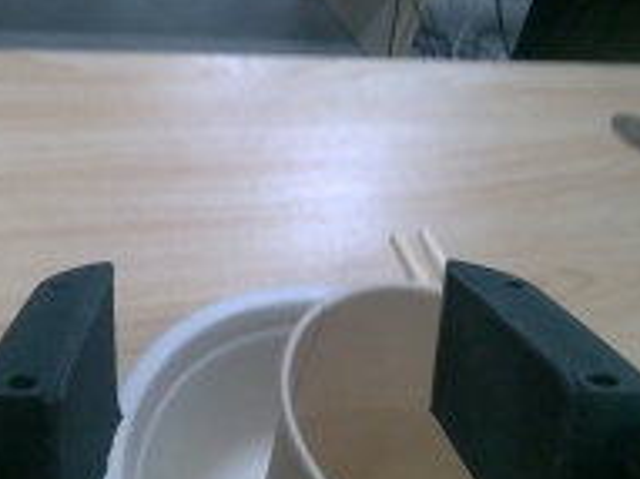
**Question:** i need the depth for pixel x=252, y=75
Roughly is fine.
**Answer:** 16 in

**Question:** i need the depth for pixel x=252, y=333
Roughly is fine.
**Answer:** 8 in

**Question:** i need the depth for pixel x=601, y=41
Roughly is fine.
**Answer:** 60 in

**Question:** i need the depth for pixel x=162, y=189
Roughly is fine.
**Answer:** 12 in

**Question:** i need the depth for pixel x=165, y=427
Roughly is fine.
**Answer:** 7 in

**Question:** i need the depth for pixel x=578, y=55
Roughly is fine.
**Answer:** 61 in

